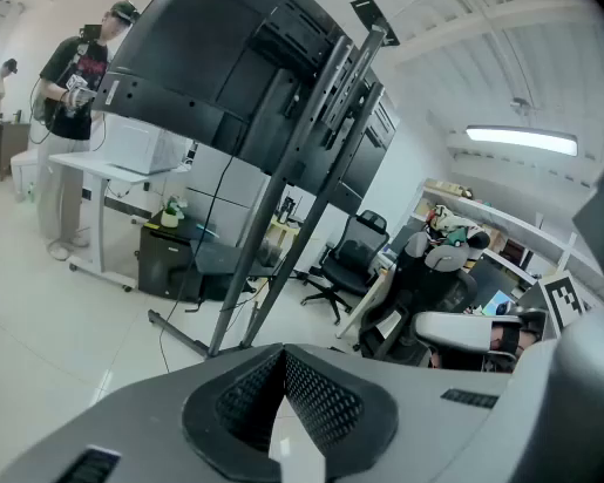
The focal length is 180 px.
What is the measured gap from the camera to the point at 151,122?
0.297 metres

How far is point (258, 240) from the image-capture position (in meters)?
0.554

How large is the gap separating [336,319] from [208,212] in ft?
5.468

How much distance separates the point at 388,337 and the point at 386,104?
4.252ft

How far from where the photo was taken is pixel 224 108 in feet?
1.322

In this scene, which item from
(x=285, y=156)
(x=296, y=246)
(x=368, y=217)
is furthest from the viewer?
(x=368, y=217)

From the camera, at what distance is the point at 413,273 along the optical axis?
937 mm

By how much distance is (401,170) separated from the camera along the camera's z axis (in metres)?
2.308

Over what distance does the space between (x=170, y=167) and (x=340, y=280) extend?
1684 mm

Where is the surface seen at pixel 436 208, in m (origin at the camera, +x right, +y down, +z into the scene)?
(0.663, -0.170, 0.761)

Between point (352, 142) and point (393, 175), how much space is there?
6.887 feet

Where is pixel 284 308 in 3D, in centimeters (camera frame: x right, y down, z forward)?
(-16.4, 64.7, 161.1)

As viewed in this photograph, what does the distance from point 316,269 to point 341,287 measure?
665 millimetres

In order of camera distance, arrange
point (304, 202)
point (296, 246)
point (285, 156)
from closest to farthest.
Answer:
point (285, 156)
point (296, 246)
point (304, 202)

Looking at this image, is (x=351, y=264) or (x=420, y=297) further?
(x=351, y=264)

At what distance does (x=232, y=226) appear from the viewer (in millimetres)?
1399

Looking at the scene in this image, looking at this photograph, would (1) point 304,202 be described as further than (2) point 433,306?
Yes

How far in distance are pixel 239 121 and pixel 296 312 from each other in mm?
1601

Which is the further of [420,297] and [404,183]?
[404,183]

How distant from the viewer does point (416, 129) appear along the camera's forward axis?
211.9cm

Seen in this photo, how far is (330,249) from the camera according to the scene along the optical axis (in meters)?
1.838

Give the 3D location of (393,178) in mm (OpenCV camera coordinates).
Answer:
(1288, -888, 2306)

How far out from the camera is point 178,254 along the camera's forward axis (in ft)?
2.956
